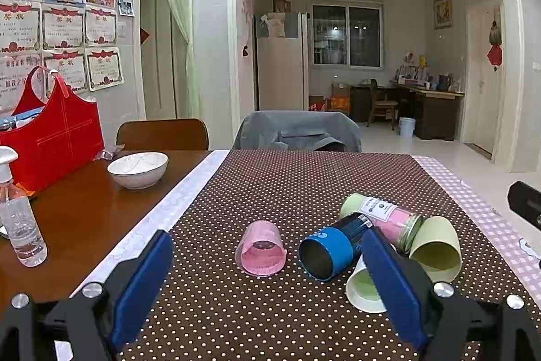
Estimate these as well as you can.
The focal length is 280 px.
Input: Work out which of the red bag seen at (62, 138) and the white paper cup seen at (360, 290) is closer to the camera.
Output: the white paper cup
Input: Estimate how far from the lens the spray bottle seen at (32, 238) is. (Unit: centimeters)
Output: 35.4 centimeters
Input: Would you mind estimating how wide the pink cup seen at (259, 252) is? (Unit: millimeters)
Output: 68 millimeters
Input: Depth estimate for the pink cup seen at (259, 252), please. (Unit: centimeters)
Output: 38.7 centimeters
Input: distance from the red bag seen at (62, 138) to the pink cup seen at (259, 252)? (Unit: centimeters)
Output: 76.7 centimeters
